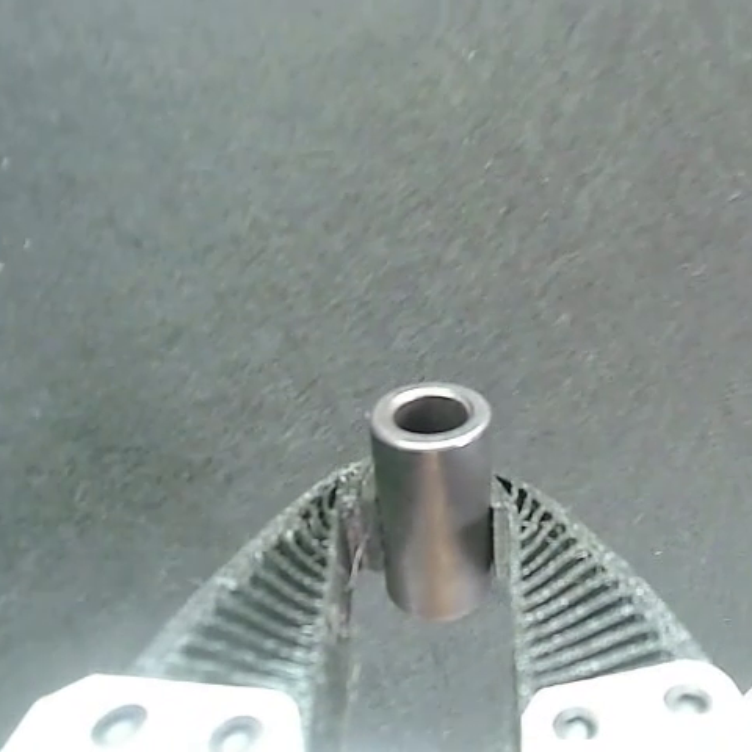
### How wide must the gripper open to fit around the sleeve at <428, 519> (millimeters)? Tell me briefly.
The breadth of the sleeve at <428, 519> is about 18 mm.

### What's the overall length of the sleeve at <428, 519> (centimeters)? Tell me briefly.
The estimate for the length of the sleeve at <428, 519> is 4.0 cm.

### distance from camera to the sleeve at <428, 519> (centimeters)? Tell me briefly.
In this image, the depth of the sleeve at <428, 519> is roughly 11.2 cm.

